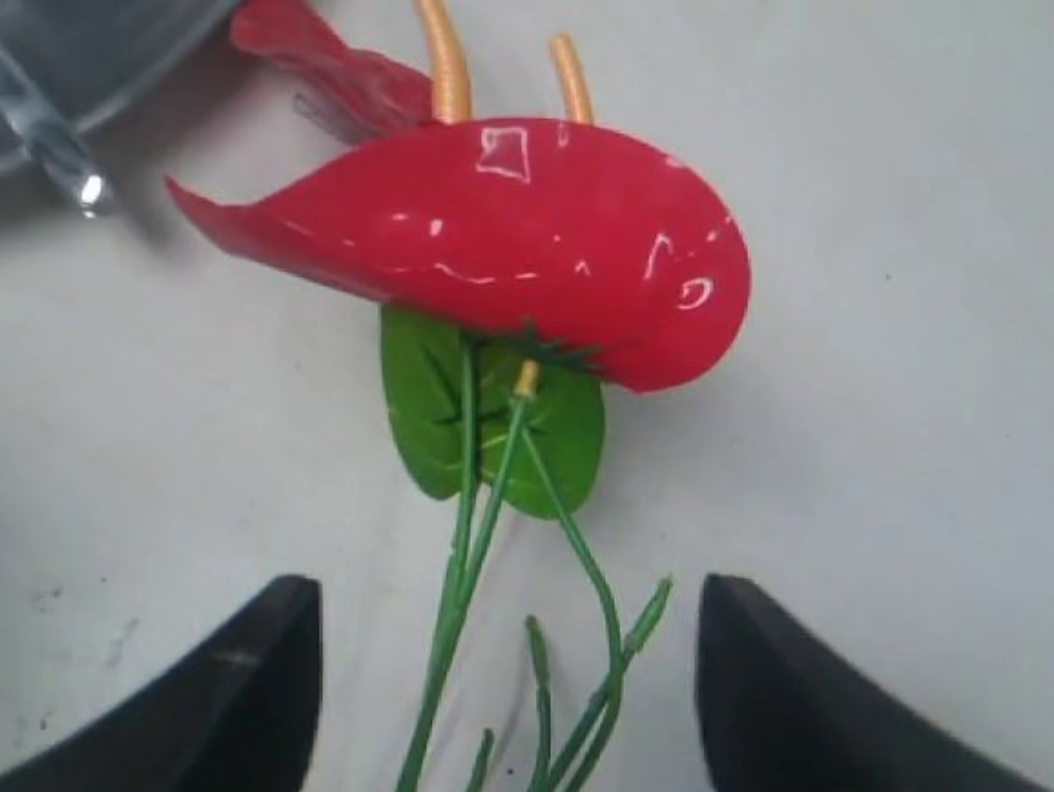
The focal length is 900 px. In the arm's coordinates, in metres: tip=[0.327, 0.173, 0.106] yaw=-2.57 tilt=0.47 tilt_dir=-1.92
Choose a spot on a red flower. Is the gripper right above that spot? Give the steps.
Red flower: pixel (568, 232)
Spot straight below the gripper: (327, 484)
Gap right in the image ~ 0.023 m
Gap up in the image ~ 0.059 m
Image right, in the arm's axes = (cos(yaw), sin(yaw)) = (cos(-2.57), sin(-2.57)) = (-0.841, -0.541)
Image up, in the arm's axes = (-sin(yaw), cos(yaw)) = (0.541, -0.841)
Move = gap right * image right + gap up * image up = 0.023 * (-0.841, -0.541) + 0.059 * (0.541, -0.841) = (0.013, -0.062) m
Goal = tip + move = (0.327, 0.173) + (0.013, -0.062) = (0.340, 0.111) m
Distance to move = sqrt(0.013**2 + (-0.062)**2) = 0.063 m
Lined up (within 0.02 m)? 0.063 >= 0.02, so no
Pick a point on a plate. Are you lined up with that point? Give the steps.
Plate: pixel (93, 53)
Spot straight below the gripper: (327, 484)
Gap right in the image ~ -0.054 m
Gap up in the image ~ 0.100 m
Image right, in the arm's axes = (cos(yaw), sin(yaw)) = (cos(-2.57), sin(-2.57)) = (-0.841, -0.541)
Image up, in the arm's axes = (-sin(yaw), cos(yaw)) = (0.541, -0.841)
Move = gap right * image right + gap up * image up = -0.054 * (-0.841, -0.541) + 0.100 * (0.541, -0.841) = (0.100, -0.055) m
Goal = tip + move = (0.327, 0.173) + (0.100, -0.055) = (0.427, 0.118) m
Distance to move = sqrt(0.100**2 + (-0.055)**2) = 0.114 m
Lined up (within 0.02 m)? 0.114 >= 0.02, so no
